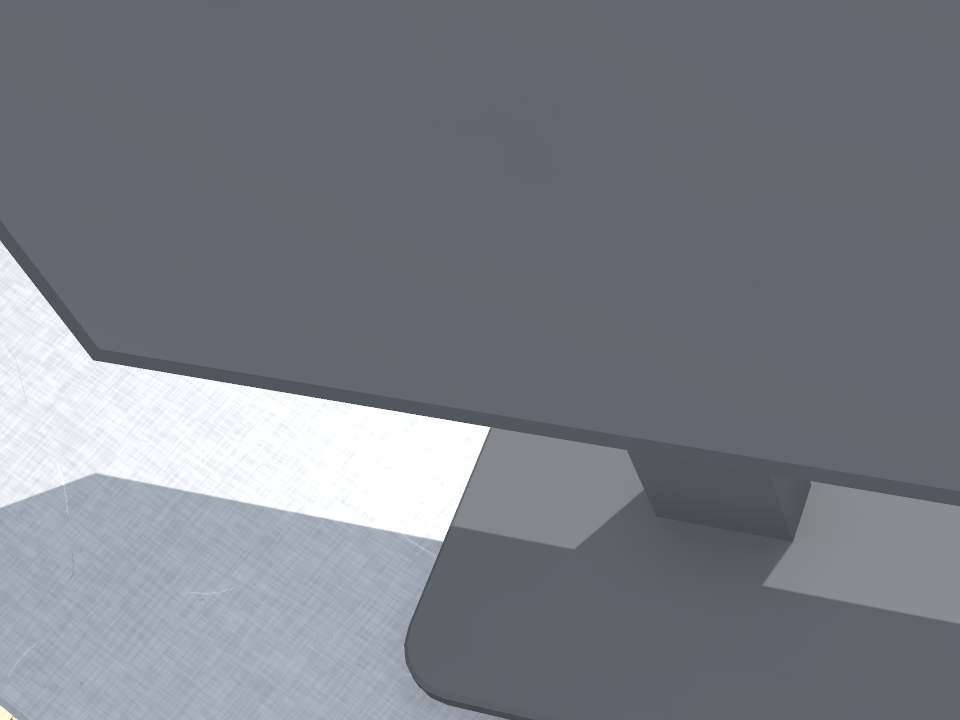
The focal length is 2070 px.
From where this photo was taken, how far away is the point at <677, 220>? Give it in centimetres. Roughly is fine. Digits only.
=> 60
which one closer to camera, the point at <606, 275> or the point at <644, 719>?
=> point at <606, 275>
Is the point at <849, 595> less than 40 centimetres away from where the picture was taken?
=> no
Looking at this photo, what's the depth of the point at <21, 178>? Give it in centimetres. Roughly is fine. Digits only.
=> 72
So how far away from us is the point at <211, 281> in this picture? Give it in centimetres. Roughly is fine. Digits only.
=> 74
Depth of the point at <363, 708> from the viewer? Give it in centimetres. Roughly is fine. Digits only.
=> 80
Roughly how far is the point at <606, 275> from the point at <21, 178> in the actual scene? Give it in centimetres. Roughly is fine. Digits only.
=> 22
